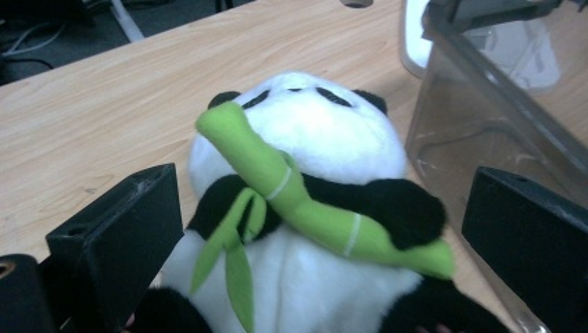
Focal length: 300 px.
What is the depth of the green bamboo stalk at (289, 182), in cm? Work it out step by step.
Actual span ~ 11.4 cm
Endpoints: (197, 121), (430, 275)
Span in pixels = sqrt((430 - 197)**2 + (275 - 121)**2) = 279 px
Distance = focal length * actual span / span in pixels = 300 * 11.4 / 279 = 12.3 cm
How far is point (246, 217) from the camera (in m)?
0.132
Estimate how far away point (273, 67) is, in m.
0.356
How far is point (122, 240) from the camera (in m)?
0.061
